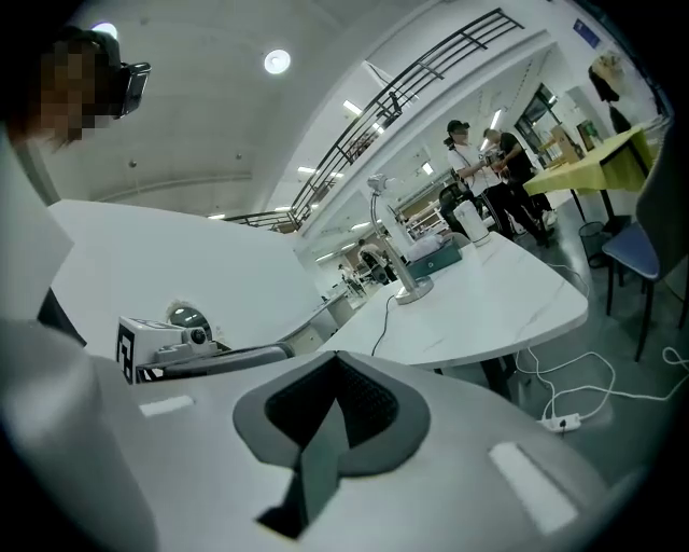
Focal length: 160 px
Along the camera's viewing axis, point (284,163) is 4.456 m out.
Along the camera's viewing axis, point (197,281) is 1.464 m out.
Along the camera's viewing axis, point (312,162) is 5.843 m out.
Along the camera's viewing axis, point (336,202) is 3.705 m out.
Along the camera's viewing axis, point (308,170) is 6.117 m out.
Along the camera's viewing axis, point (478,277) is 0.351 m out.
